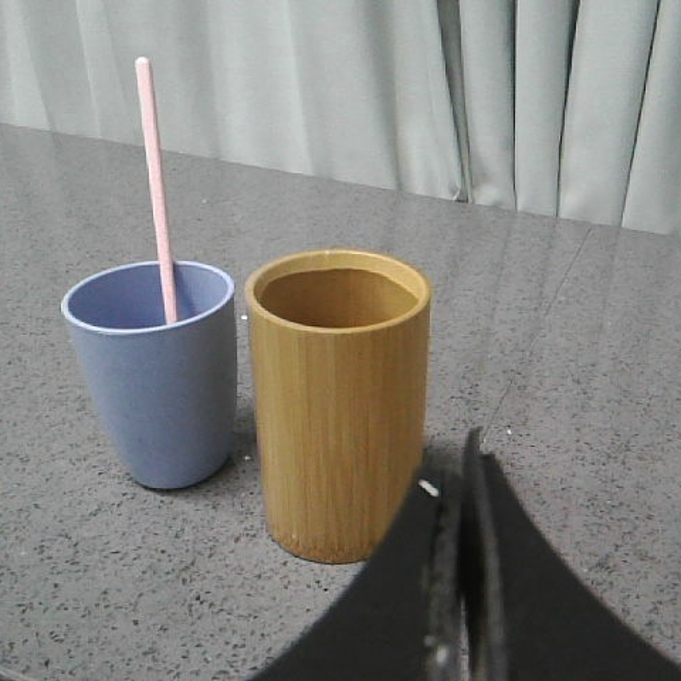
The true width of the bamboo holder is 76 mm.
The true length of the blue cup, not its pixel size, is 119 mm.
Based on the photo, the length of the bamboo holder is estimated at 150 mm.
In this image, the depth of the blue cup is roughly 330 mm.
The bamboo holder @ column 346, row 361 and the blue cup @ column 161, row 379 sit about 105 mm from each other.
